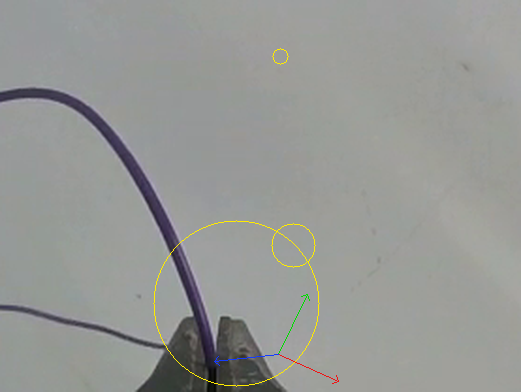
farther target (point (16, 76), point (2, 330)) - Point (16, 76)
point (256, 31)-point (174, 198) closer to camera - Point (174, 198)
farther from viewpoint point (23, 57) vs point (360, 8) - Point (360, 8)
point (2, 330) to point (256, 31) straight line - 0.273 m
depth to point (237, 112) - 0.476 m
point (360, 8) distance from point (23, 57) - 0.266 m
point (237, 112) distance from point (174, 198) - 0.083 m
